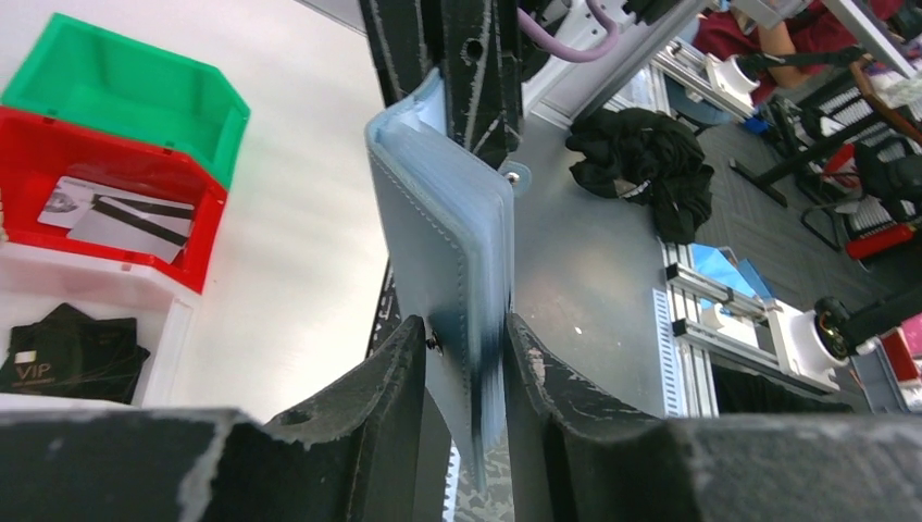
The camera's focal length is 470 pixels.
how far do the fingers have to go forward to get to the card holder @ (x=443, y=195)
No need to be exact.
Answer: 10 mm
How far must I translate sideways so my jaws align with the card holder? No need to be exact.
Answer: 4 mm to the left
